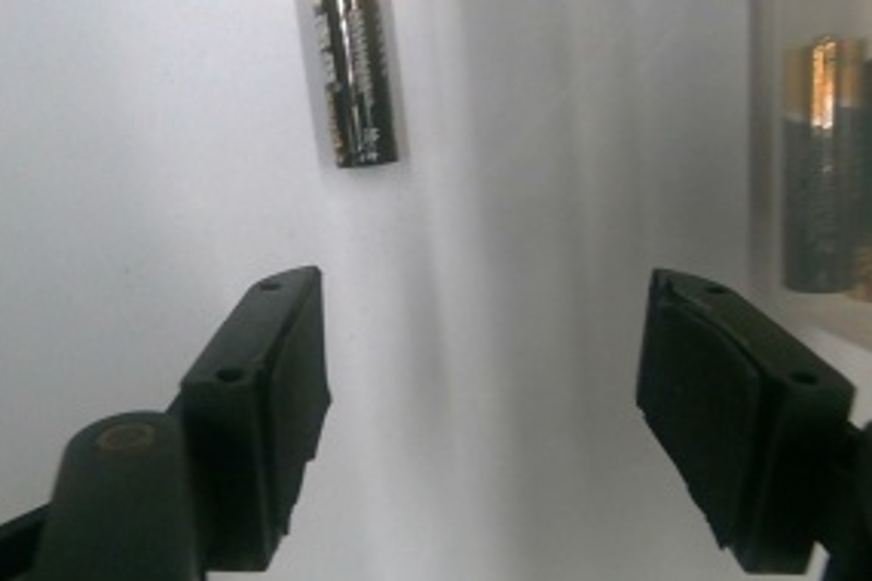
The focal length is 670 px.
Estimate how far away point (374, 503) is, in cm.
17.7
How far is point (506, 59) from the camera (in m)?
0.153
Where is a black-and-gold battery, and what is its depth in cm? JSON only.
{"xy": [353, 145], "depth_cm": 14.1}
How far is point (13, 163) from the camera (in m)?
0.148
